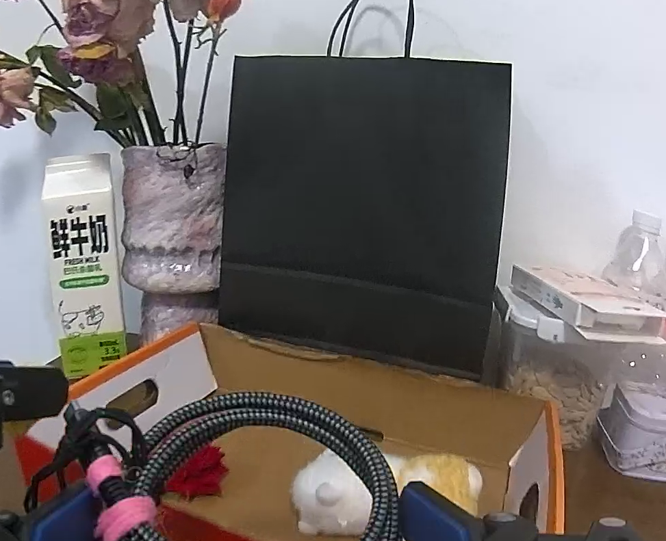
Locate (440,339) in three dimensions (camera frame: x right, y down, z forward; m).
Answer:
(0.093, 0.057, 0.430)

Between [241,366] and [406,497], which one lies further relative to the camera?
[241,366]

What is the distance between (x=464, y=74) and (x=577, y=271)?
9.71 inches

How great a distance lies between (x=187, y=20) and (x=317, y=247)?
9.01 inches

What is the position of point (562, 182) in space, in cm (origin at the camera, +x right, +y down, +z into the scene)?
(24.0, -9.9, 48.8)

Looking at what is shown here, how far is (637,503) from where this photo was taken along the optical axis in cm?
34.7

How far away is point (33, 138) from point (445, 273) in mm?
592

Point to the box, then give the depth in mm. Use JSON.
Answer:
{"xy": [374, 401], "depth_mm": 418}

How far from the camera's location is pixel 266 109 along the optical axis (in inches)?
17.44

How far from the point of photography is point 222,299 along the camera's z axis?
484 millimetres

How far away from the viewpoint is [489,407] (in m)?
0.382

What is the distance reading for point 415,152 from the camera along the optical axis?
1.345 feet

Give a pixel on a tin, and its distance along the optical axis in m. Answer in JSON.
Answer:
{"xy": [653, 442], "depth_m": 0.375}

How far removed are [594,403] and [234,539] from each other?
1.159ft

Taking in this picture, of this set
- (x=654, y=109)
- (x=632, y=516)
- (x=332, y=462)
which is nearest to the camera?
(x=332, y=462)

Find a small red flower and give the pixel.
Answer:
(199,472)

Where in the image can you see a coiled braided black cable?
(264, 490)

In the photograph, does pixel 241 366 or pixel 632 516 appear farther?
pixel 241 366

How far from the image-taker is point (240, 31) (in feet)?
1.747

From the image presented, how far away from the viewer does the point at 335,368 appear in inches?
16.76

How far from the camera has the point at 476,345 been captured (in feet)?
1.372
